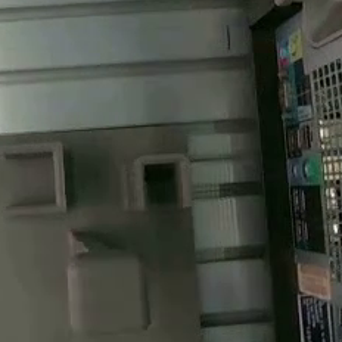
estimated 3D distance, point 192,254 to point 195,272: 0.011 m
point 192,41 depth from viewpoint: 0.373 m
the tray at pixel 35,248 to point 192,41 straight line: 0.161 m
distance from camera to the tray at pixel 35,248: 0.342 m
point 192,254 depth (from camera): 0.365 m
